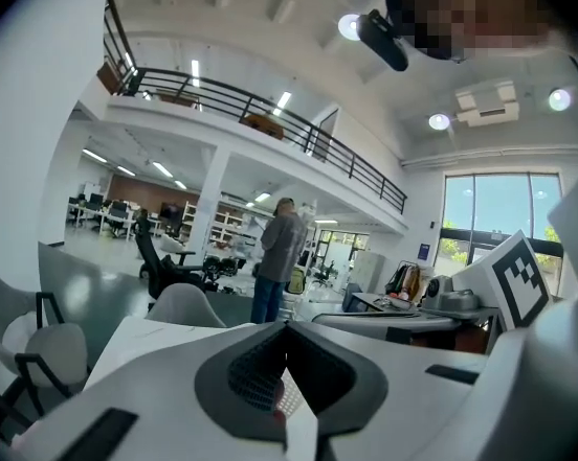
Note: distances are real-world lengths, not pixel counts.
The distance from the spot at (318, 187) to the spot at (317, 129) is 1.4 meters.
Comparing the spot at (318, 187) with the spot at (270, 317), the nearer to the camera is the spot at (270, 317).
Between the spot at (210, 165) and the spot at (393, 199), the one that comes first in depth is the spot at (210, 165).
